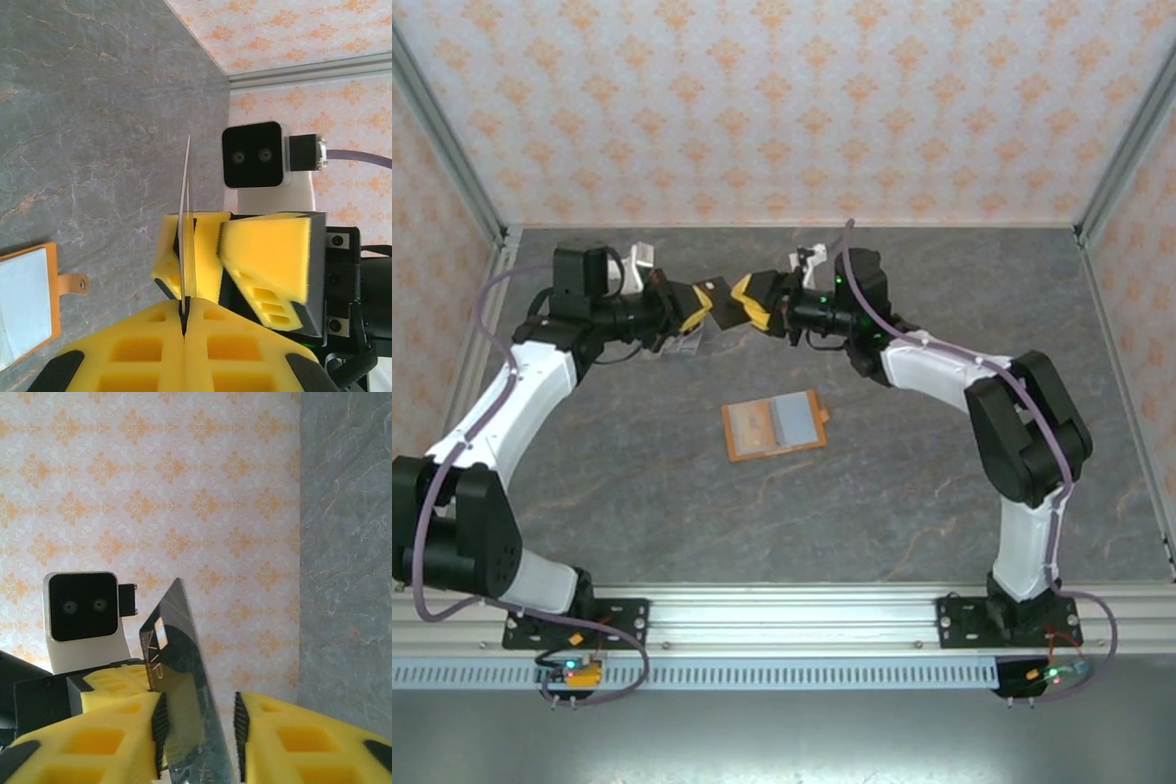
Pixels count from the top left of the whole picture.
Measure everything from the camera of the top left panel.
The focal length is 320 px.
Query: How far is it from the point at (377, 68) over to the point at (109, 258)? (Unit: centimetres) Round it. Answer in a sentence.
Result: A straight line from the point at (377, 68) to the point at (109, 258) would be 70 centimetres long.
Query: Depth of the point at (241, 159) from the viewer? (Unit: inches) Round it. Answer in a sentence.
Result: In this image, the depth of the point at (241, 159) is roughly 8 inches.
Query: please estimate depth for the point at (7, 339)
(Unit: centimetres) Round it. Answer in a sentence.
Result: The depth of the point at (7, 339) is 27 centimetres.
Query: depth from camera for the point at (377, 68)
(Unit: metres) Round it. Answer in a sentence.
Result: The point at (377, 68) lies at roughly 0.72 metres from the camera.
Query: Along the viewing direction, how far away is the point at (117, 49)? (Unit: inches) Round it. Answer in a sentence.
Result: In camera coordinates, the point at (117, 49) has a depth of 16 inches.
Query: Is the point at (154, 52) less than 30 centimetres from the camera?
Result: no
